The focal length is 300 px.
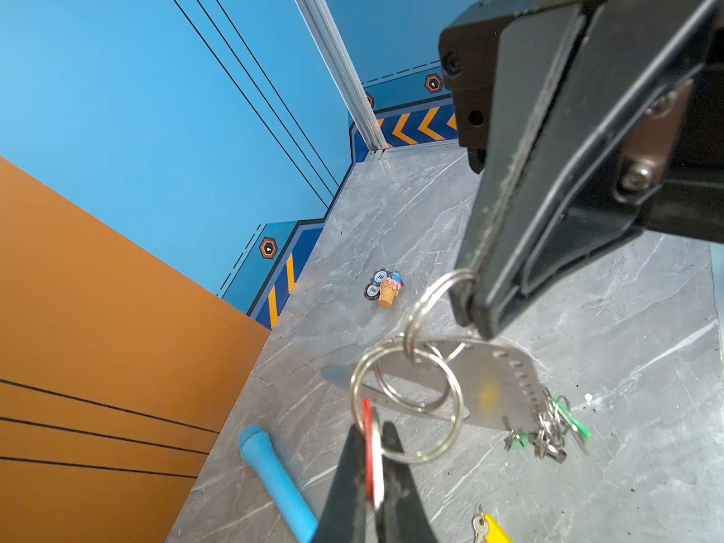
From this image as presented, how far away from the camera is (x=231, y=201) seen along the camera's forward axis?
592 millimetres

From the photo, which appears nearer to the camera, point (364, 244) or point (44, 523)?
point (44, 523)

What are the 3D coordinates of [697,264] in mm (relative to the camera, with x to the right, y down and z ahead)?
(447, -8, 388)

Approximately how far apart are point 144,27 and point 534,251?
0.623 m

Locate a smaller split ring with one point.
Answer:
(423, 301)

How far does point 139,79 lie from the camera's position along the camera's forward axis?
457 millimetres

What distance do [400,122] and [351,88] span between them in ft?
0.511

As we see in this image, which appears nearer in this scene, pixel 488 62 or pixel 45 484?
pixel 488 62

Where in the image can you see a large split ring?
(418, 458)

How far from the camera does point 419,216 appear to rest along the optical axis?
66.4cm

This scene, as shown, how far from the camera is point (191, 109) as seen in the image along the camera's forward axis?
20.44 inches

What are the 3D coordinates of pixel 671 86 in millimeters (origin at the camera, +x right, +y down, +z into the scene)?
(70, -39, 65)

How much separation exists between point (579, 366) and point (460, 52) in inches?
16.85

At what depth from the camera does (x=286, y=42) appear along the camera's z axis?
658 mm

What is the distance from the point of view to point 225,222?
58.5 centimetres

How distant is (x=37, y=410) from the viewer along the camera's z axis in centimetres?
40.4

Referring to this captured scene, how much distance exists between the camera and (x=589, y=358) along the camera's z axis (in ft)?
1.287

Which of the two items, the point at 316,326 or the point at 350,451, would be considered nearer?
the point at 350,451

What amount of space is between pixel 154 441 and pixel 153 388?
0.083 m

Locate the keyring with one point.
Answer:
[550, 433]
